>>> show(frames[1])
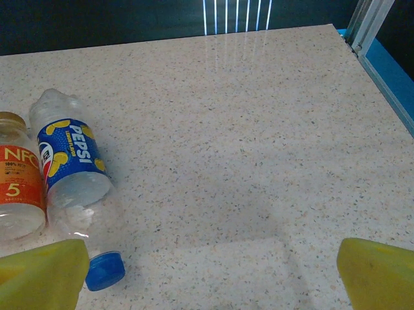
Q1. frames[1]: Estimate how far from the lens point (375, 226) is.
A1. Around 25.0 centimetres

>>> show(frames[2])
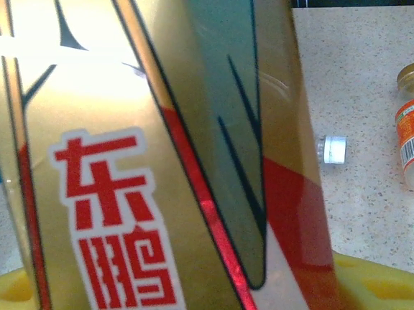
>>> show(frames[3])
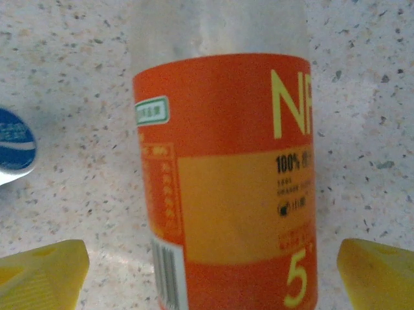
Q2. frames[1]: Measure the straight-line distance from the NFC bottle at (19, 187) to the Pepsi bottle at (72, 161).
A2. Around 5.6 centimetres

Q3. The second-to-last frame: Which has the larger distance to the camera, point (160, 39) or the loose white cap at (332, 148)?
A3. The loose white cap at (332, 148)

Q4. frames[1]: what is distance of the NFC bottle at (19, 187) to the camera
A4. Around 23.6 centimetres

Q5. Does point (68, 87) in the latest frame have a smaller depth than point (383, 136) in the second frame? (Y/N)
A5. Y

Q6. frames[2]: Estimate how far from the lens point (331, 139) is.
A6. Around 30.2 centimetres

